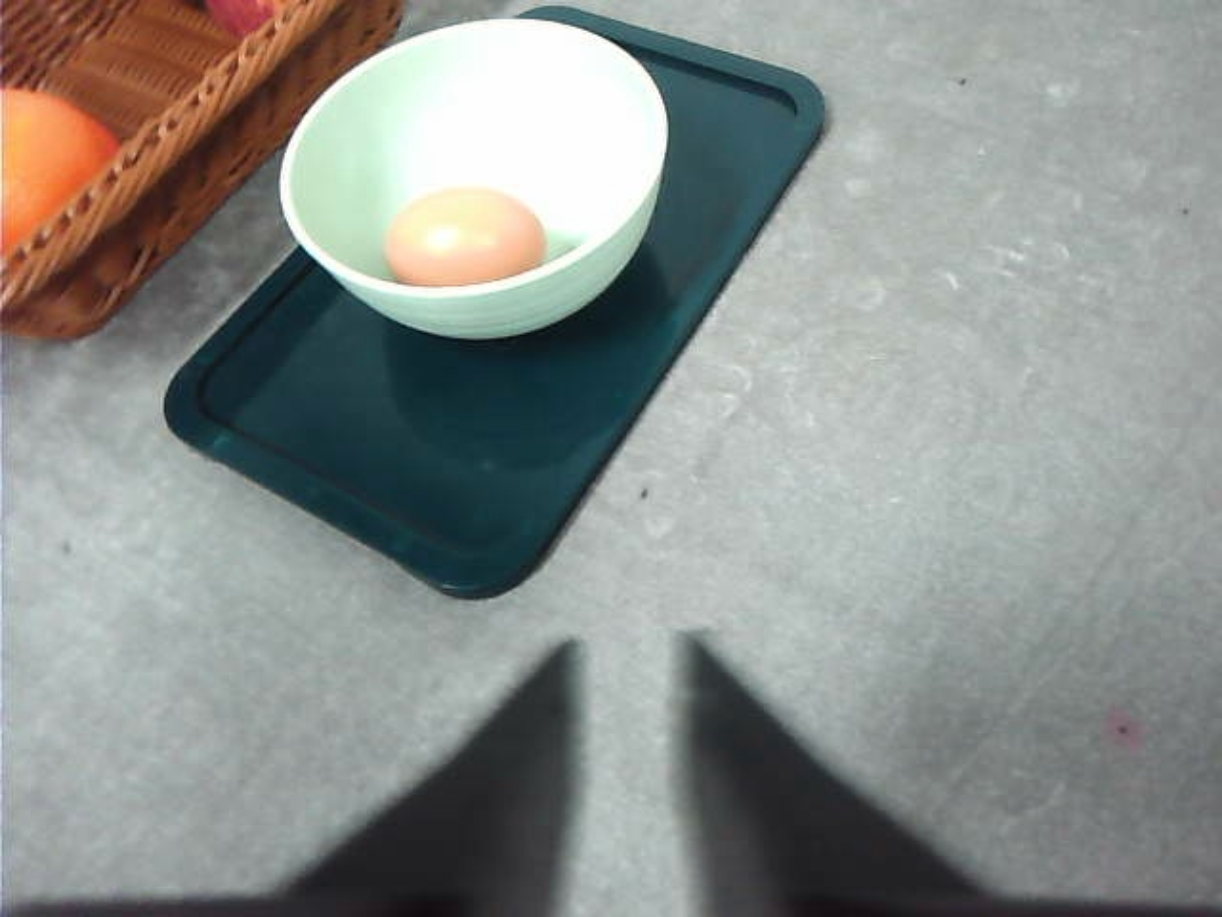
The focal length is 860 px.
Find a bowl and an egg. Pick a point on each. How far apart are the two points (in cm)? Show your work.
Bowl: pixel (537, 109), depth ≈ 34.0 cm
Egg: pixel (461, 237), depth ≈ 29.5 cm
Offset in the image plane ≈ 6.5 cm
Depth offset = 34.0 − 29.5 = 4.5 cm
Straight-line distance = √(offset in the image plane² + depth offset²) = √(6.5² + 4.5²) = 7.9 cm
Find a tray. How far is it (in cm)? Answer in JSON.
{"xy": [451, 453], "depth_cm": 30.5}
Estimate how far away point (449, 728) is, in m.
0.264
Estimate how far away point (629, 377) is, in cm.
31.3
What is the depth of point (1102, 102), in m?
0.366
